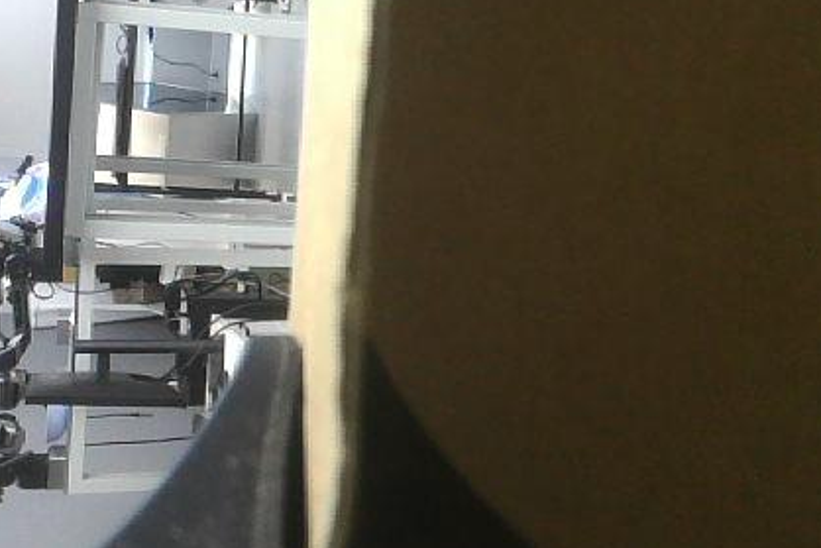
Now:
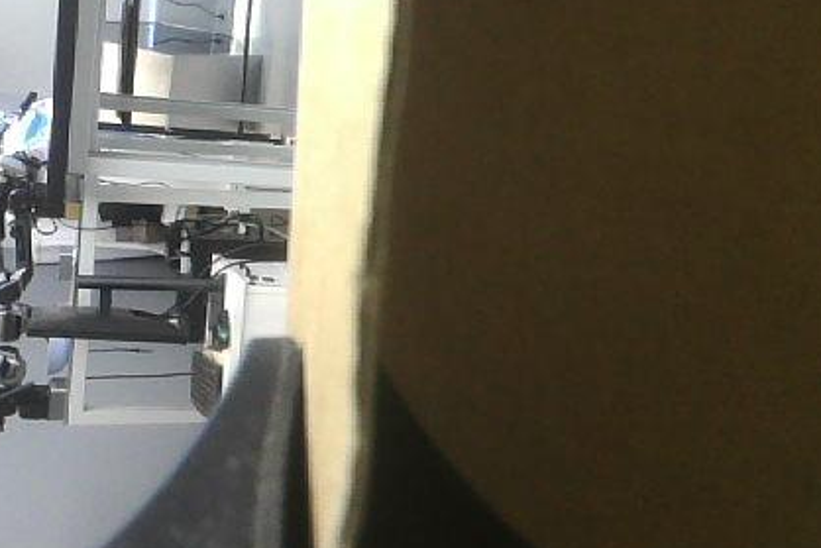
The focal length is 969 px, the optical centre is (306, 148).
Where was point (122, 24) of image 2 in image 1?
[117, 85]
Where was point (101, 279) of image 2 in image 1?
[99, 343]
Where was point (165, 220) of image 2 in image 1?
[163, 281]
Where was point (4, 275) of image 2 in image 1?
[2, 342]
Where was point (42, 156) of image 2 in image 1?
[39, 219]
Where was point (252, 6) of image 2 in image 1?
[246, 65]
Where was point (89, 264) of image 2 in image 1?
[87, 327]
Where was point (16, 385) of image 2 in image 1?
[15, 454]
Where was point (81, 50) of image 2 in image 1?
[77, 112]
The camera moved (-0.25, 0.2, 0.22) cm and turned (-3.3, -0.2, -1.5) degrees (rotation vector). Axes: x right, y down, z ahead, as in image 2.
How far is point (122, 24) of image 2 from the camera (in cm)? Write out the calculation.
In image 1: (117, 85)
Lens distortion: small
Corrected for the turn = (117, 85) rotated by (3.3, 0.2, 1.5) degrees = (122, 24)
Shift in x = 122 − 122 = 0 px, too small to triangulate
Estimated depth ≈ 459.1 cm
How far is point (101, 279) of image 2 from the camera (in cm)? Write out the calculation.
In image 1: (99, 343)
Lens distortion: small
Corrected for the turn = (99, 343) rotated by (3.3, 0.2, 1.5) degrees = (100, 280)
Shift in x = 100 − 101 = -1 px, too small to triangulate
Estimated depth ≈ 261.7 cm
